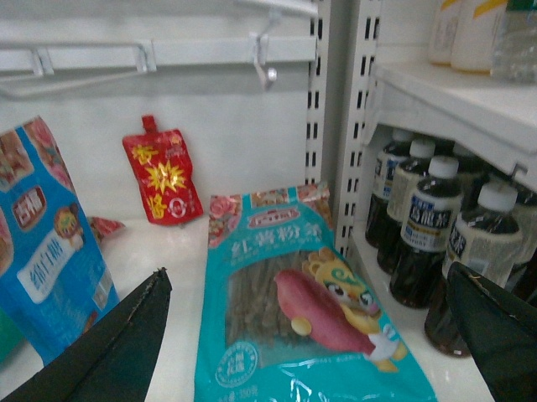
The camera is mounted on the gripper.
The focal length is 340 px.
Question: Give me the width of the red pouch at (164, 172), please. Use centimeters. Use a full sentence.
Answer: The red pouch at (164, 172) has a width of 9.1 cm.

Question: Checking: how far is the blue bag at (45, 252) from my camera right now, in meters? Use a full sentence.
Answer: The blue bag at (45, 252) lies at roughly 0.286 m from the camera.

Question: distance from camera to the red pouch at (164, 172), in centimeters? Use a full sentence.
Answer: The distance from the camera to the red pouch at (164, 172) is 52.8 cm.

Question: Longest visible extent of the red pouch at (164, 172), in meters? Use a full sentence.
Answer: Judging from the image, the red pouch at (164, 172) is about 0.175 m long.

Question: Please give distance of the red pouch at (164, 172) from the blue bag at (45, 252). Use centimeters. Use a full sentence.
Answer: The distance from the red pouch at (164, 172) to the blue bag at (45, 252) is 26.2 cm.

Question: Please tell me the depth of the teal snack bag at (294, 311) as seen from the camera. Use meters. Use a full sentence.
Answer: In this image, the depth of the teal snack bag at (294, 311) is roughly 0.337 m.

